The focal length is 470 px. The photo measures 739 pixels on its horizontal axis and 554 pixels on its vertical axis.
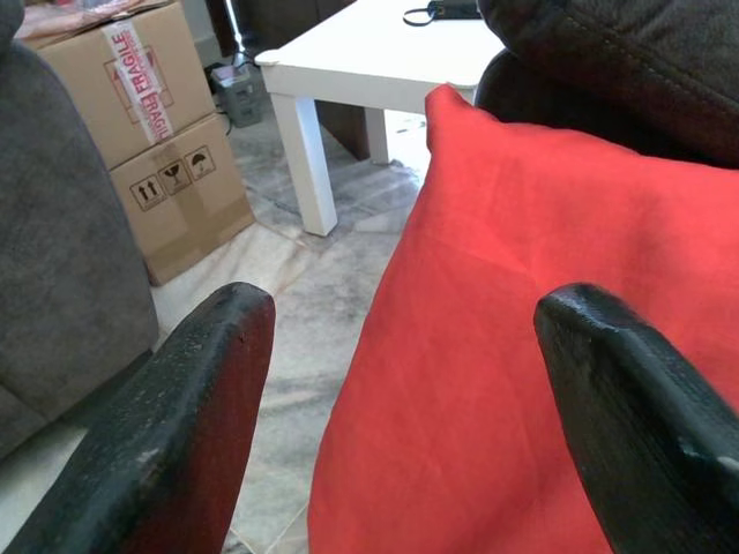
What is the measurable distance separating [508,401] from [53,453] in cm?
71.0

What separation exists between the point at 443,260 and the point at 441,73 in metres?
0.427

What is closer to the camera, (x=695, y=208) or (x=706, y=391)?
(x=706, y=391)

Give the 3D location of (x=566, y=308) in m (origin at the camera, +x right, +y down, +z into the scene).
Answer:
(0.038, 0.006, 0.090)

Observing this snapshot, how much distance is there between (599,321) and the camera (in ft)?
0.259

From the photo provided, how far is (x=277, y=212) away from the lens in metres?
1.012

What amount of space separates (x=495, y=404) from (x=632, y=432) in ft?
0.599

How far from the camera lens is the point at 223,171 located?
894 mm

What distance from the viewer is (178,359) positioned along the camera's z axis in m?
0.068

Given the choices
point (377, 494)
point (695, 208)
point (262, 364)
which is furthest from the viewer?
point (377, 494)

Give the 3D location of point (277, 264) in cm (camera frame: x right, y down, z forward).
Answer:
(-18.2, -2.1, 90.5)

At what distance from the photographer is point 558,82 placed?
26.9 cm

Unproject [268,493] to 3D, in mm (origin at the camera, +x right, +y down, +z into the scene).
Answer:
(-135, 287, 612)

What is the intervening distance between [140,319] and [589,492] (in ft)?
2.199

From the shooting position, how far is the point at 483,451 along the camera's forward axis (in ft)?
0.807

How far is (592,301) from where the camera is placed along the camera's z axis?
88mm

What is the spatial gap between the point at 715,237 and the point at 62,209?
0.581 meters

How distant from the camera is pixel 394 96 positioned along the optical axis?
641mm

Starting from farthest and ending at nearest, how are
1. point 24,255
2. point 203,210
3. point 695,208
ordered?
point 203,210 > point 24,255 > point 695,208

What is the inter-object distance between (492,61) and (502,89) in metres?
0.028

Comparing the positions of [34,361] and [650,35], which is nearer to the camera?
[650,35]

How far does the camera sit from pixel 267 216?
1.006m

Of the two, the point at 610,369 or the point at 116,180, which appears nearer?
the point at 610,369
